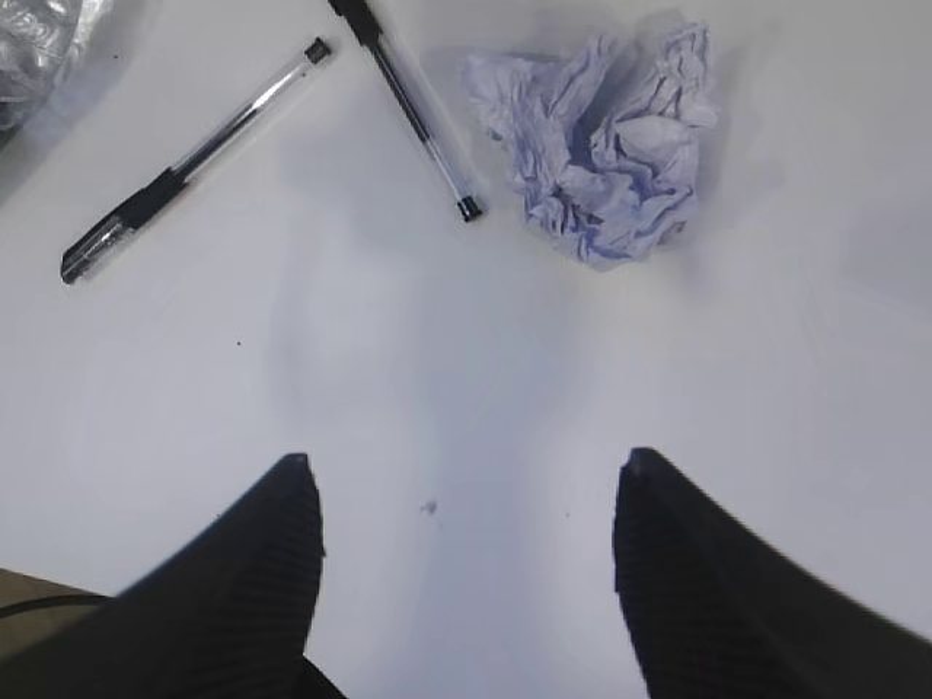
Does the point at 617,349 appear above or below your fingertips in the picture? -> The point at 617,349 appears above the fingertips in the picture.
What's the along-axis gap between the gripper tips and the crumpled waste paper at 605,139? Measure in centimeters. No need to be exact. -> Approximately 16 cm.
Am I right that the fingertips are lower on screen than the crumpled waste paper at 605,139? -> Yes.
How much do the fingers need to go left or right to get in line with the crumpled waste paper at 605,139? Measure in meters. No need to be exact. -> Roughly 0.05 m right.
